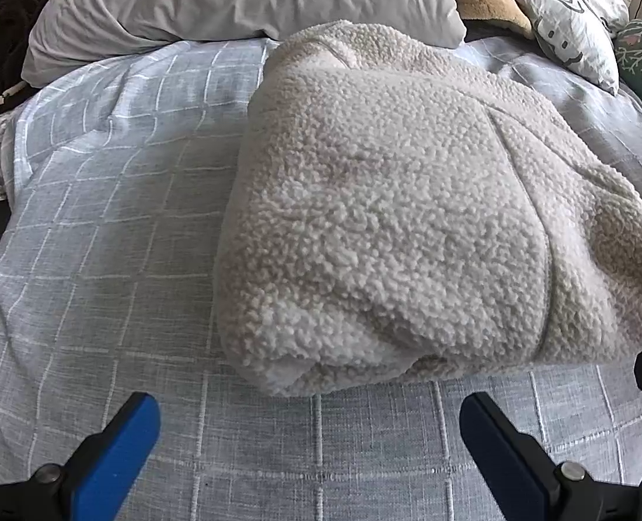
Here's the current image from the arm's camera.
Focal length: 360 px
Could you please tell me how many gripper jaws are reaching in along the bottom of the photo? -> There are two gripper jaws.
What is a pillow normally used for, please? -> Resting one's head on
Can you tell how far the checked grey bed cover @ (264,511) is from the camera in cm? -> roughly 14.5 cm
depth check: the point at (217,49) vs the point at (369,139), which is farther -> the point at (217,49)
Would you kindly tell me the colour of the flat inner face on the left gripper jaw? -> Blue
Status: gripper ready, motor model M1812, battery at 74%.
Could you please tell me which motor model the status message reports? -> The motor model is M1812.
